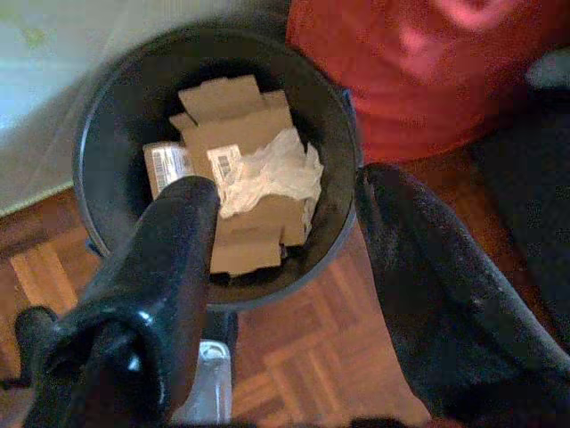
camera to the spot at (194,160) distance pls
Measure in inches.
About 19.4 inches from the camera.
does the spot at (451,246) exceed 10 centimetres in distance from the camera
nope
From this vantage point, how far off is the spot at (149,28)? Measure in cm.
32.9 centimetres from the camera.
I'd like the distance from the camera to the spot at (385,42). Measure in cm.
It's about 27.0 centimetres away.
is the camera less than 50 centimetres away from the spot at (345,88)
yep
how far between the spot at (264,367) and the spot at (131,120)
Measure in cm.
Approximately 47.0 centimetres.
